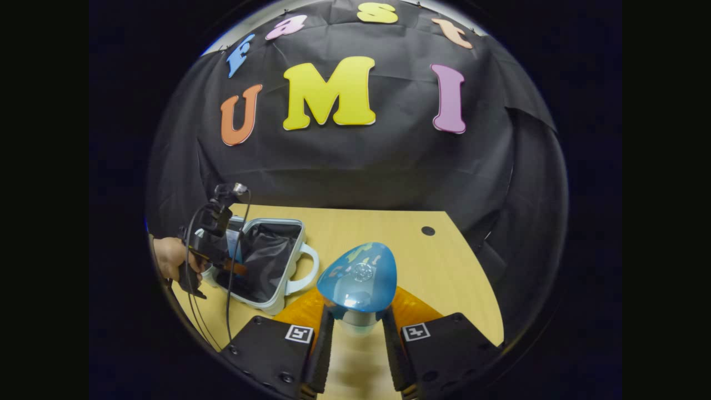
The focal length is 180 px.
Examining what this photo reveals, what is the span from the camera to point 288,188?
2.316 ft

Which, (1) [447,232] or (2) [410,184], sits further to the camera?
(2) [410,184]

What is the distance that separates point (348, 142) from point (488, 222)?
0.84m

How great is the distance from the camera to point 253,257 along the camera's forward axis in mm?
428

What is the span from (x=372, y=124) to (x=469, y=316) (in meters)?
0.71

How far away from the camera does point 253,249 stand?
0.46m

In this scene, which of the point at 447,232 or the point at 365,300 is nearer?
the point at 365,300

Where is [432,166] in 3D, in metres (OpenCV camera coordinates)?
(0.286, -0.158, 0.622)

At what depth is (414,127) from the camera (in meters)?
0.54

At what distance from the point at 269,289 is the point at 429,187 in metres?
0.68

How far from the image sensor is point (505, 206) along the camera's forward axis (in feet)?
2.26

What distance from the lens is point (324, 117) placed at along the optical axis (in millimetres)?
548

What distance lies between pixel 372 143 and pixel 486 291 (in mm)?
649

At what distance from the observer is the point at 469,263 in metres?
0.43

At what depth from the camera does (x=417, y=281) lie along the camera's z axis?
38.8cm

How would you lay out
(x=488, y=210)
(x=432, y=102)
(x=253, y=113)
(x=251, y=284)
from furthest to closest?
1. (x=488, y=210)
2. (x=253, y=113)
3. (x=432, y=102)
4. (x=251, y=284)

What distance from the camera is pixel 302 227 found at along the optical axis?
1.583 ft

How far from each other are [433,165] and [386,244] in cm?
38.0

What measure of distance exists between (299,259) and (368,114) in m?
0.57

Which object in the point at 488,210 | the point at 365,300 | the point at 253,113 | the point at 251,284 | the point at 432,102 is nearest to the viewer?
the point at 365,300

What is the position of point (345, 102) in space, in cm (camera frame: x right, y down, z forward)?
(-4.6, -39.7, 51.5)

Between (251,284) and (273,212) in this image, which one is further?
(273,212)

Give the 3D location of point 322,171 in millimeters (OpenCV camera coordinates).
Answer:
(-139, -136, 655)
